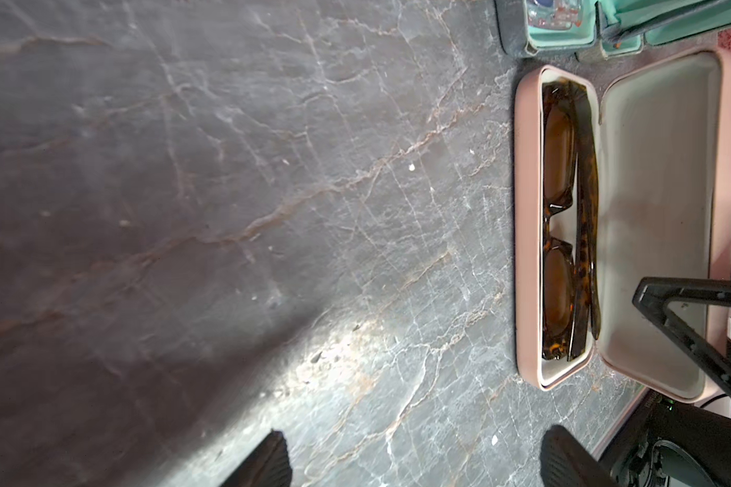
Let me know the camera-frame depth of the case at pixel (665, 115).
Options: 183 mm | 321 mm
183 mm
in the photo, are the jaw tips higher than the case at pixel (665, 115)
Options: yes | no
no
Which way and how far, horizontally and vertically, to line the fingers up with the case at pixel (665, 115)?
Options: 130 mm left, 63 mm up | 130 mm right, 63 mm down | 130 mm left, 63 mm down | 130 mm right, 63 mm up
130 mm right, 63 mm up
